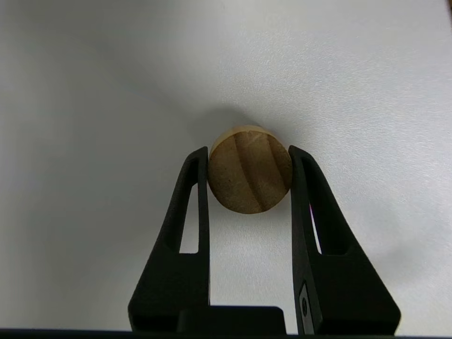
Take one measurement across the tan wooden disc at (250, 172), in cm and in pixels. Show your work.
Physical span ~ 3.4 cm
Opposite edges: (250, 125), (250, 213)
Apparent span = 213 - 125 = 88 px
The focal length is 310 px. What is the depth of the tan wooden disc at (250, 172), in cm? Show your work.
Depth = focal length * physical span / apparent span = 310 * 3.4 / 88 = 12.0 cm
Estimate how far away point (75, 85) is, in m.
0.15
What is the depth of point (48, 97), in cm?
15.1
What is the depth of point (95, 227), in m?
0.16
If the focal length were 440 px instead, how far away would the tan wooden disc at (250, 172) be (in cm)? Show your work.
Depth = focal length * physical span / apparent span = 440 * 3.4 / 88 = 17.0 cm
